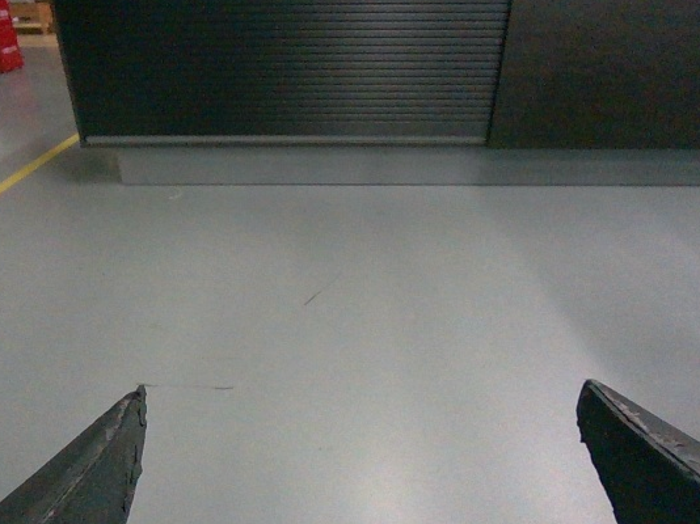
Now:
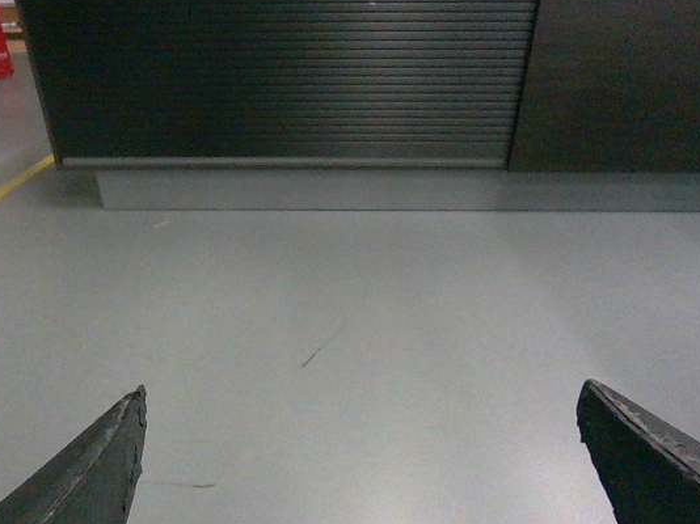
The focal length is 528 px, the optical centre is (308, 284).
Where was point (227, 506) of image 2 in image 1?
[241, 430]
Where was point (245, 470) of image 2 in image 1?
[257, 403]
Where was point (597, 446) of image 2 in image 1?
on the gripper
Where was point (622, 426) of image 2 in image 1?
on the gripper
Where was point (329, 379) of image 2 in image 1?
[329, 331]
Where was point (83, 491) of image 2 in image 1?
on the gripper
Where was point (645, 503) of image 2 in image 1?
on the gripper
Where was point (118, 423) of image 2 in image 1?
on the gripper
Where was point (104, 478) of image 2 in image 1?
on the gripper
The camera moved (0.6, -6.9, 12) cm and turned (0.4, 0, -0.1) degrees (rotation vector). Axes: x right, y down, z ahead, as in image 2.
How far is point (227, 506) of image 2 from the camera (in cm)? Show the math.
Same point in image 1: (241, 430)
Lens distortion: small
Corrected for the turn = (241, 430) rotated by (-0.4, 0, 0.1) degrees = (241, 434)
Parallax in y = 434 - 506 = -72 px
Pixels from centre = 434 - 284 = 150 px
Depth = (focal length * move down - pixels from centre * move ahead) / parallax = (528 * (-6.9) - 150 * 12) / (-72) = (-3643.2 - 1800) / (-72) = -5443.2 / (-72) = 75.6 cm
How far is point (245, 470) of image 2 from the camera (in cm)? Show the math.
Same point in image 1: (257, 403)
Lens distortion: small
Corrected for the turn = (257, 403) rotated by (-0.4, 0, 0.1) degrees = (257, 407)
Parallax in y = 407 - 470 = -63 px
Pixels from centre = 407 - 284 = 123 px
Depth = (focal length * move down - pixels from centre * move ahead) / parallax = (528 * (-6.9) - 123 * 12) / (-63) = (-3643.2 - 1476) / (-63) = -5119.2 / (-63) = 81.3 cm
